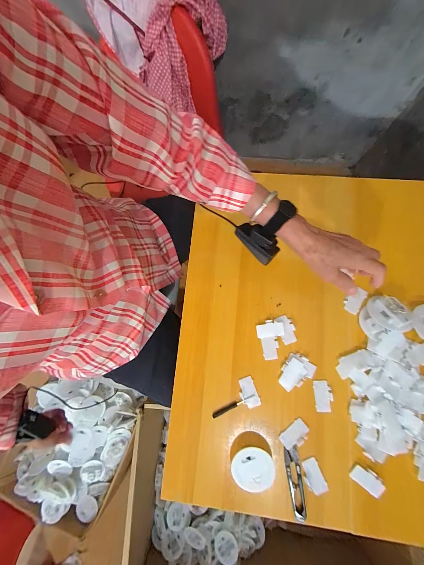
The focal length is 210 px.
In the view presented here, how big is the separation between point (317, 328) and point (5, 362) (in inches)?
16.09

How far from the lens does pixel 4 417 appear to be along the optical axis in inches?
14.99

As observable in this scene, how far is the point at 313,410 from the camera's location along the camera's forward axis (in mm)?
360

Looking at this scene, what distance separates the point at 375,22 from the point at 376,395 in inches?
32.94

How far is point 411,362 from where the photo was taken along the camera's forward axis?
35.0cm

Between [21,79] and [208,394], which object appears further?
[208,394]

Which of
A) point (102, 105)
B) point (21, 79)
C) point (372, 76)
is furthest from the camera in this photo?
point (372, 76)

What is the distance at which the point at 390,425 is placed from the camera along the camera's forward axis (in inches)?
13.16

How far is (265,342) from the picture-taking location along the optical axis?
380 mm

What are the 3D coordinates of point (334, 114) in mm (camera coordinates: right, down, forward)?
(430, -591, 723)

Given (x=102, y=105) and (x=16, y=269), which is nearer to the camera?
(x=16, y=269)

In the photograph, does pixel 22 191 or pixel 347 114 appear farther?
pixel 347 114

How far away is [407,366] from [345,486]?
0.686ft

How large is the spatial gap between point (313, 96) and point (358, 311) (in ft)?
2.38

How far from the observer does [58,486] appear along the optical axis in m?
0.62

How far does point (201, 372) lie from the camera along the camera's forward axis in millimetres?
402

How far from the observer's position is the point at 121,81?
18.6 cm

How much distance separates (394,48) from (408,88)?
130 mm

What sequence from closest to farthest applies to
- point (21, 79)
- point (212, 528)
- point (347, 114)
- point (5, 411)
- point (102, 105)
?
point (21, 79)
point (102, 105)
point (5, 411)
point (212, 528)
point (347, 114)

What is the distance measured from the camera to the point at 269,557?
0.69 m

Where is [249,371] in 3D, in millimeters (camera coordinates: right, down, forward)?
(65, 152, 377)

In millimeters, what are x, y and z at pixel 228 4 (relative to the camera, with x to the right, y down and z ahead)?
(41, -702, 512)

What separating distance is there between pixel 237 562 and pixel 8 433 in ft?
2.20
